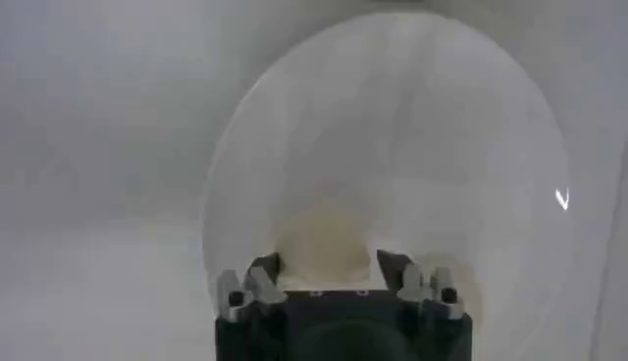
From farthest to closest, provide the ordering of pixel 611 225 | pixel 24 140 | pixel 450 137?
pixel 611 225 > pixel 450 137 > pixel 24 140

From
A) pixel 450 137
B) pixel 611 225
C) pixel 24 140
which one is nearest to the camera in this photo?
pixel 24 140

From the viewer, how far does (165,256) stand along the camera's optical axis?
0.22 metres

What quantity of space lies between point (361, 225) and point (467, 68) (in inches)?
5.76

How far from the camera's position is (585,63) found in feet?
0.99

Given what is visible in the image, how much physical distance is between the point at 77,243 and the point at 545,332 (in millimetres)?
410

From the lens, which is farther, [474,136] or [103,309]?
[474,136]

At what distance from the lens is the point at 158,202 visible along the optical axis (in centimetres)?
21.9

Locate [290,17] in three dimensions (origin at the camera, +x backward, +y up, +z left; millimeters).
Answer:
(-229, 120, 19)

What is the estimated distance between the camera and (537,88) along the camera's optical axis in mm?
275

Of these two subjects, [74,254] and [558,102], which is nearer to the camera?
[74,254]

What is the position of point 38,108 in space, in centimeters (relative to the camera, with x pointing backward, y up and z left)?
(-19.7, 4.8, 17.1)

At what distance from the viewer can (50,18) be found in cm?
19.4

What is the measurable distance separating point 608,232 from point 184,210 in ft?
1.33

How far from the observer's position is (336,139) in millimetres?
238

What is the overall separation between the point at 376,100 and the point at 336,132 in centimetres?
3.9

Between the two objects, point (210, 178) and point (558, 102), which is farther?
point (558, 102)

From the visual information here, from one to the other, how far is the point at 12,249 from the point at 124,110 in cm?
11.1

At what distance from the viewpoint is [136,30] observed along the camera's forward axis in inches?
8.09

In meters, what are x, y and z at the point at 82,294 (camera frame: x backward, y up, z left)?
(-0.215, -0.072, 0.157)

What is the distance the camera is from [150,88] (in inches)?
8.30

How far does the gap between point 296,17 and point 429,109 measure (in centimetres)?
12.0

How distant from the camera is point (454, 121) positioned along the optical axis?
0.26 metres
